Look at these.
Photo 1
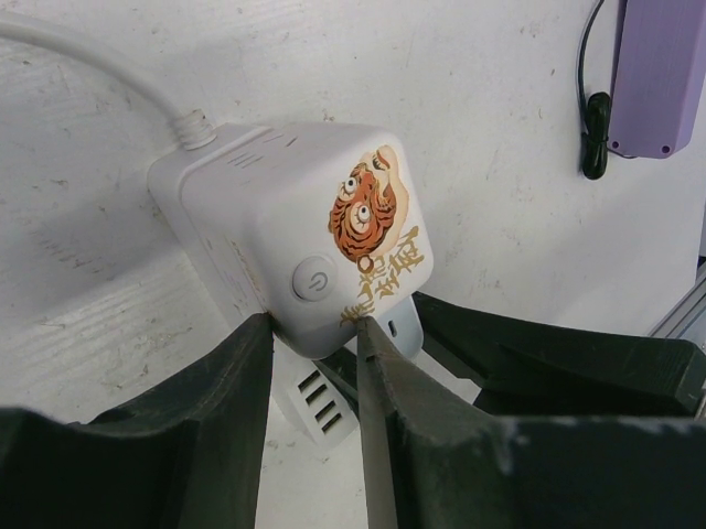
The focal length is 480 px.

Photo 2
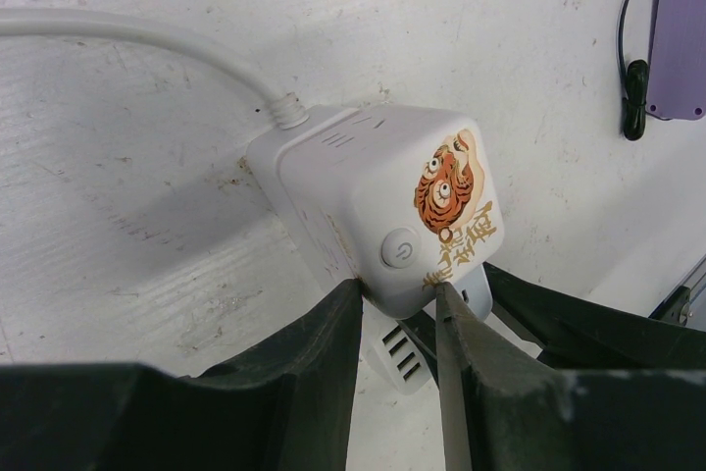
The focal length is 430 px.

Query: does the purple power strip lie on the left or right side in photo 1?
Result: right
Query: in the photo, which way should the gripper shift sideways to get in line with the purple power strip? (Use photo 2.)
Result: right
